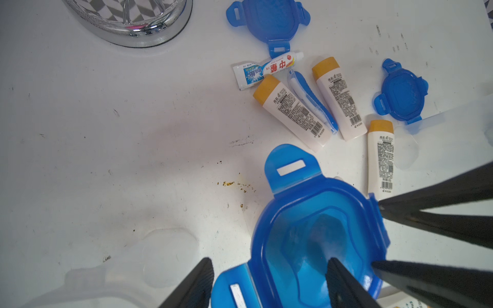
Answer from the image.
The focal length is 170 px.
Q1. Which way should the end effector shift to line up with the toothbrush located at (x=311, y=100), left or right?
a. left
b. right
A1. b

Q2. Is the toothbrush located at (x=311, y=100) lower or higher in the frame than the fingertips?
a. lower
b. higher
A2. b

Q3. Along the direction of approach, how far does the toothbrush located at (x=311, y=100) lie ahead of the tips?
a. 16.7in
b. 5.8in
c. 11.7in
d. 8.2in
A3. d

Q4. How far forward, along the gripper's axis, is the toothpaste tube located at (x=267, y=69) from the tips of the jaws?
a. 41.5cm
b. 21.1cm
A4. b

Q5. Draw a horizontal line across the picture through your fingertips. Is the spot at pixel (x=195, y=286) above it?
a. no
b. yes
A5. a

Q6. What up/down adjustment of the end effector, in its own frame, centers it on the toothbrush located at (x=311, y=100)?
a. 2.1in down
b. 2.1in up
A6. b

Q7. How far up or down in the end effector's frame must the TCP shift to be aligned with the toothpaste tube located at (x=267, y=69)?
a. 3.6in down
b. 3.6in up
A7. b

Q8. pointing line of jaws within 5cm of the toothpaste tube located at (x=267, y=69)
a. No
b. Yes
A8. a

